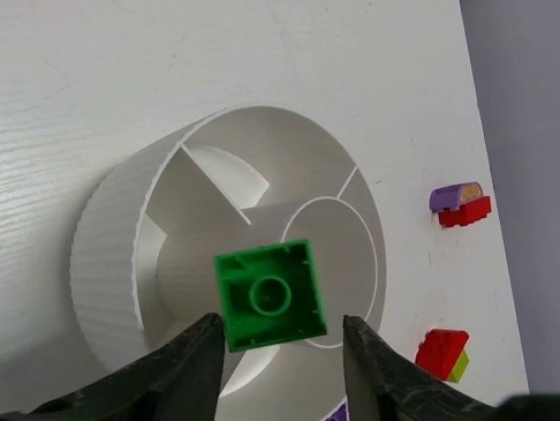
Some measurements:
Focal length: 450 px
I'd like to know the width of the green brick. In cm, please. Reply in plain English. 3.0 cm wide.
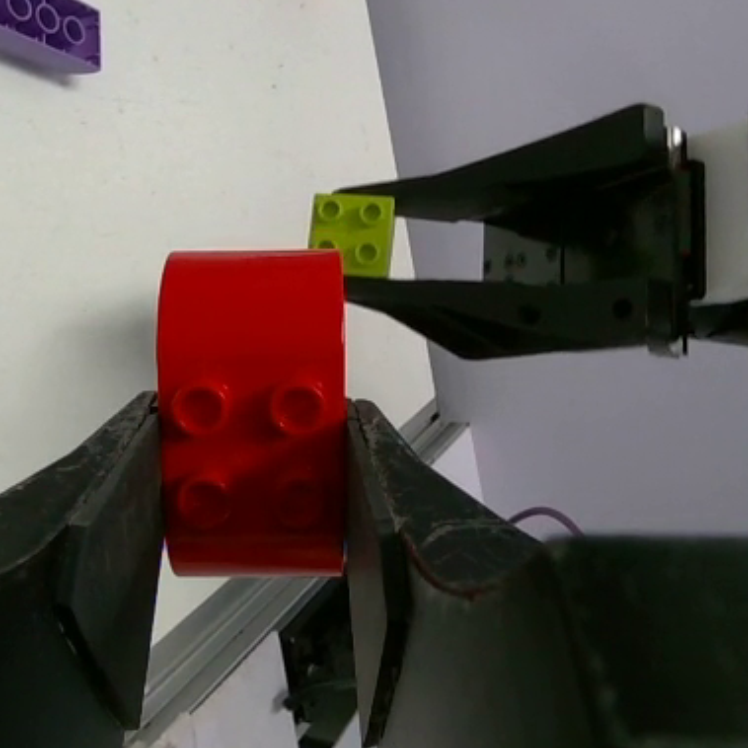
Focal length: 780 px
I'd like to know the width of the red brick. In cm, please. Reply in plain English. 3.2 cm wide.
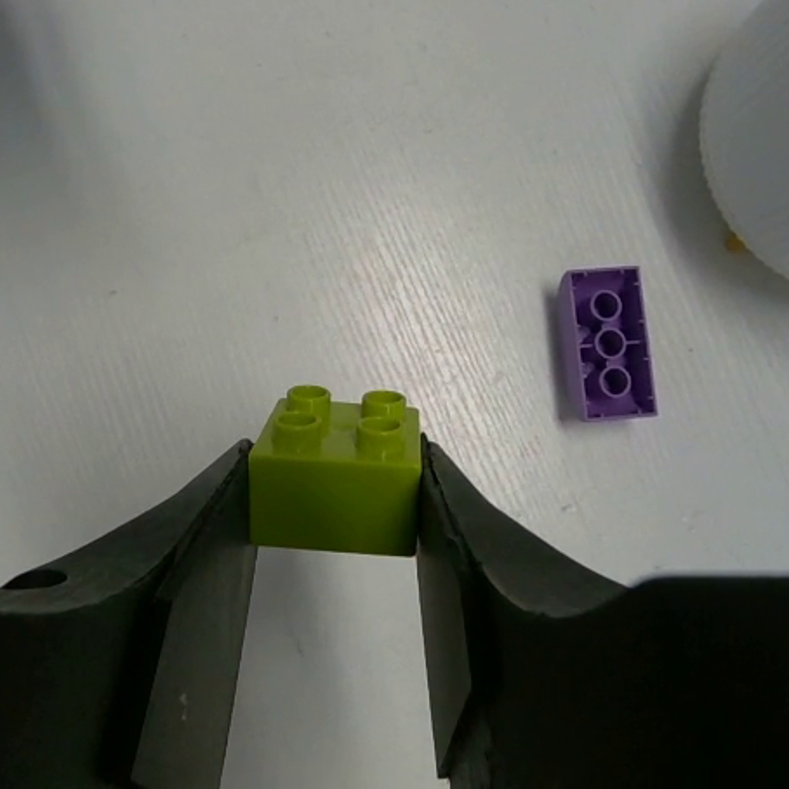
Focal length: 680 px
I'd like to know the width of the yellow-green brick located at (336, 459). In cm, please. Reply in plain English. 3.1 cm wide.
